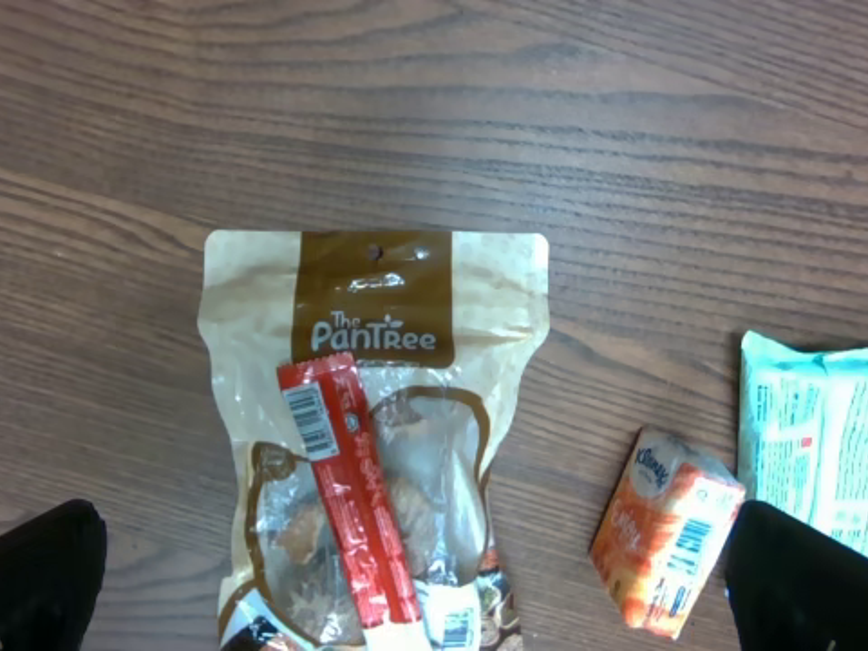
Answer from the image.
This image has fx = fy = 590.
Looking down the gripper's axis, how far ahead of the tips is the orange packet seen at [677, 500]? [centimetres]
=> 11.4 cm
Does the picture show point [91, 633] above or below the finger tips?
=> below
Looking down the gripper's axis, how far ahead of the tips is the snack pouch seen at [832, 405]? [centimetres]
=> 14.7 cm
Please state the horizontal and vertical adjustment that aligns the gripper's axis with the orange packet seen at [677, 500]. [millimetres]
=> right: 112 mm, down: 98 mm
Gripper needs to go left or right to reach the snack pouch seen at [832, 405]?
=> right
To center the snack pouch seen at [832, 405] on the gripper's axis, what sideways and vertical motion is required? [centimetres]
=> right: 19.0 cm, down: 7.4 cm
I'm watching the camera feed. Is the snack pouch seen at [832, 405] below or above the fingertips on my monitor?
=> above
